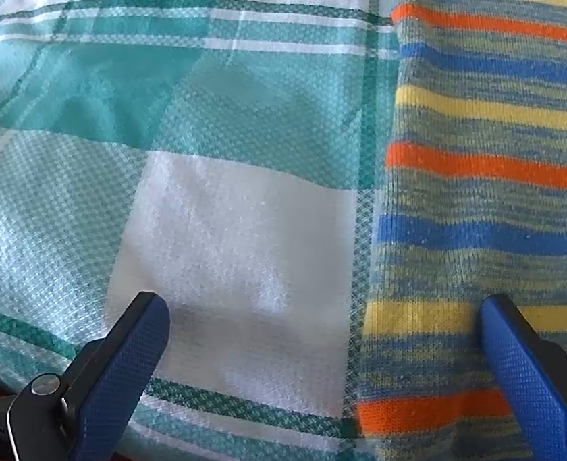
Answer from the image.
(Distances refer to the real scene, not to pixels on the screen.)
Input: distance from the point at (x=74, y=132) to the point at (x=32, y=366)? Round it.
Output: Roughly 9 cm in a straight line.
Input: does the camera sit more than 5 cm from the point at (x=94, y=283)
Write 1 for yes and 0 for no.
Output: 1
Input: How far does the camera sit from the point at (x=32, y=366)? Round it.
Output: 12 cm or so.
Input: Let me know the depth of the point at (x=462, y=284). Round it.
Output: The camera is 11 cm from the point at (x=462, y=284).
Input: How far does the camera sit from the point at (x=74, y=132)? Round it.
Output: The camera is 15 cm from the point at (x=74, y=132).
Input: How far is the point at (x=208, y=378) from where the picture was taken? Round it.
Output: Estimated at 12 cm.
